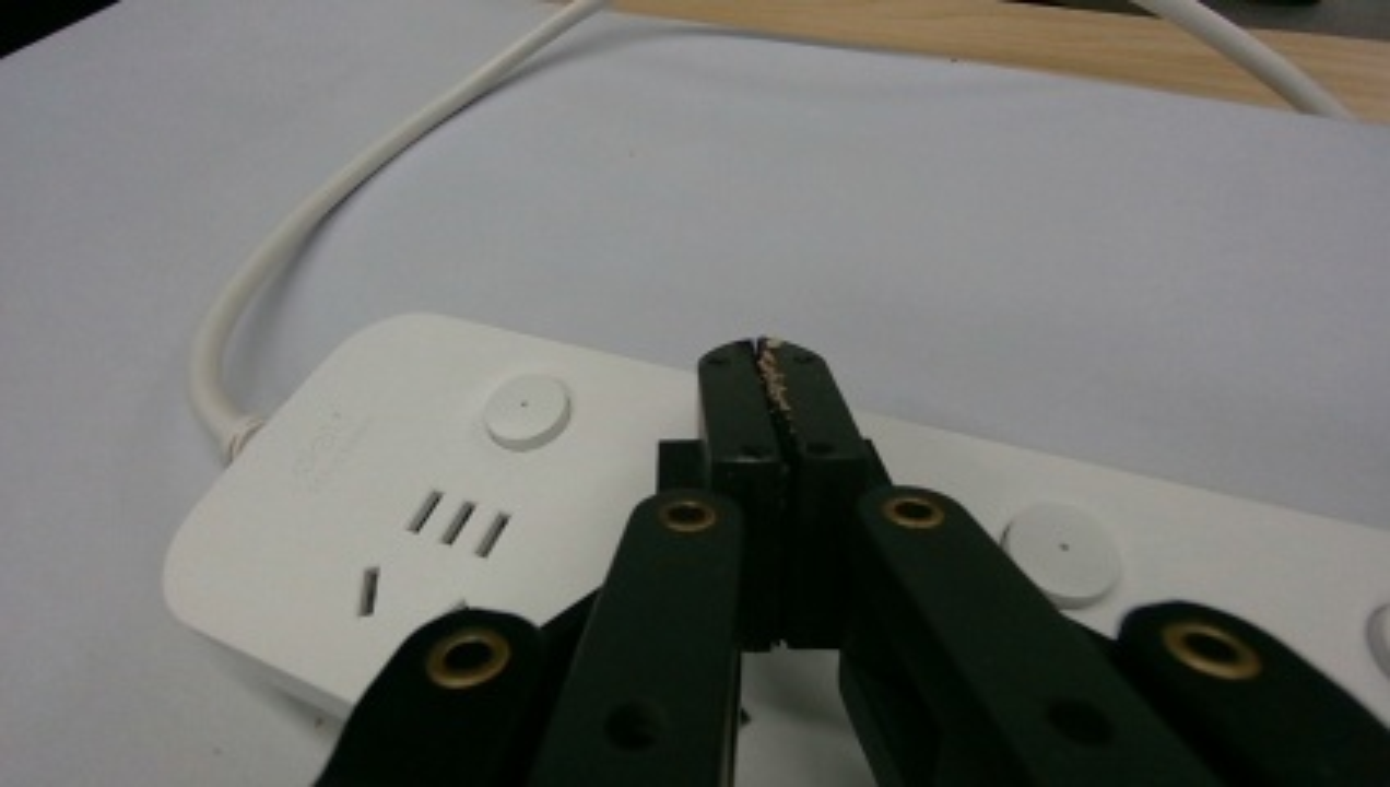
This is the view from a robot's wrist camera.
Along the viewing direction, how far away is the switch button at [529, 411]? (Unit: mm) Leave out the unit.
117
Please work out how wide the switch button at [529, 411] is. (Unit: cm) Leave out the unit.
1.5
